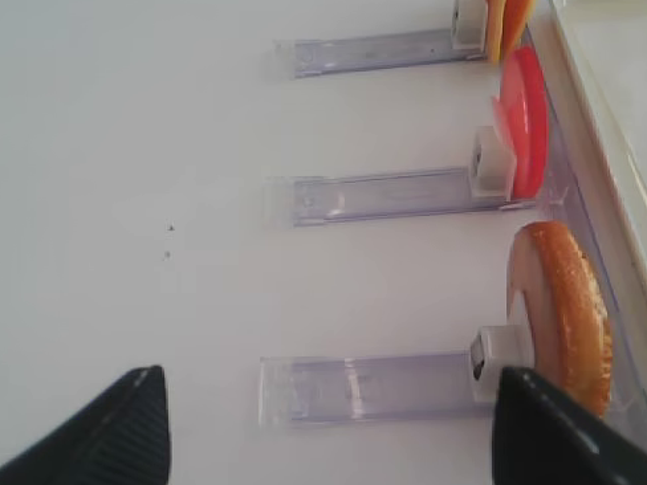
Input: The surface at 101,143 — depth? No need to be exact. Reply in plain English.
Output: In this image, the depth of the surface at 101,143 is roughly 46 cm.
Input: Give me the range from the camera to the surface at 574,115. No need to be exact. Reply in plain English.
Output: Seen from the camera, the surface at 574,115 lies at a depth of 42 cm.
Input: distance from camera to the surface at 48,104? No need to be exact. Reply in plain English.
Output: The distance from the camera to the surface at 48,104 is 49 cm.
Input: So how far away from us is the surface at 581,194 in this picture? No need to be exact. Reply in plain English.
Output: Along the camera's viewing axis, the surface at 581,194 is 38 cm out.
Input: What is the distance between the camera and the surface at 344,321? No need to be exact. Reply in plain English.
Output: In this image, the depth of the surface at 344,321 is roughly 35 cm.
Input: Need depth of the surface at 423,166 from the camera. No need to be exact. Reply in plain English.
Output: The depth of the surface at 423,166 is 41 cm.
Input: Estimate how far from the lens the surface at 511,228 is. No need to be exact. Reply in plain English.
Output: Relative to the camera, the surface at 511,228 sits at a depth of 38 cm.
